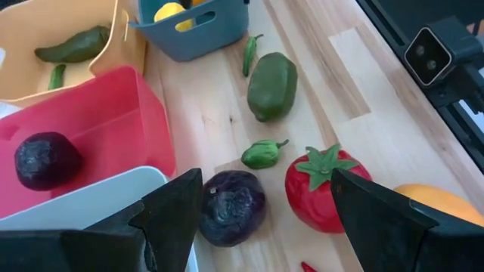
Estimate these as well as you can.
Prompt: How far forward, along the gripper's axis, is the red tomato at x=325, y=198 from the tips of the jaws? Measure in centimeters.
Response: 5

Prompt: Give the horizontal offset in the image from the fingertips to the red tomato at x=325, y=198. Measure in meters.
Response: right by 0.05

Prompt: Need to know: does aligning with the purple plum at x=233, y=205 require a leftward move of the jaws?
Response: Yes

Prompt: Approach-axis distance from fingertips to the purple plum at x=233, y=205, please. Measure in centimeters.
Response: 7

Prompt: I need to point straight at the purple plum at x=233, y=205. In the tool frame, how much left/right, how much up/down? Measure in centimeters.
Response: left by 2, then down by 6

